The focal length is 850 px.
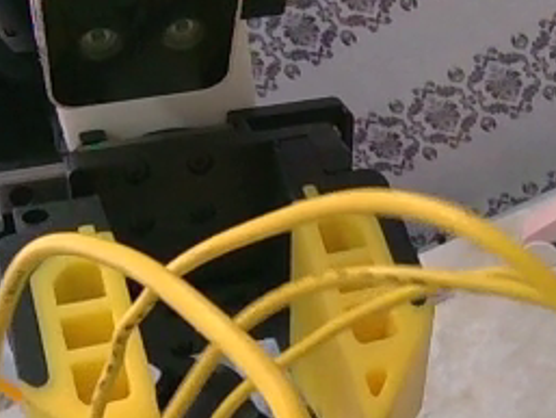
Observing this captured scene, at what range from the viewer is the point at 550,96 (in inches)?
28.26

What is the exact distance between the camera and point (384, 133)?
2.511 ft

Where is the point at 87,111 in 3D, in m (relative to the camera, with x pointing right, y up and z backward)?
(-0.049, 0.025, -0.219)

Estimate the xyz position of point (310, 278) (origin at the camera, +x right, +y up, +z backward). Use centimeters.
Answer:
(0.7, -1.5, -18.8)

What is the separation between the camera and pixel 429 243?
0.760 m

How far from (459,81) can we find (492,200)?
0.418ft

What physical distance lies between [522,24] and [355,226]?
536 millimetres

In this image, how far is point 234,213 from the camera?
0.225 metres

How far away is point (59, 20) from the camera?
172 millimetres

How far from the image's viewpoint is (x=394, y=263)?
19.8 cm

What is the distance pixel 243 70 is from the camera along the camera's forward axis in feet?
0.699

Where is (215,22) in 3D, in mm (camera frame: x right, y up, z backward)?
(-13, 40, -185)

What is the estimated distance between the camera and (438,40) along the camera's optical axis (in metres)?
0.703

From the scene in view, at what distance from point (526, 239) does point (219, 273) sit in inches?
16.67

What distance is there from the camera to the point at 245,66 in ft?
0.695

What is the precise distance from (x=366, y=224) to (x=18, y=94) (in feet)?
0.535
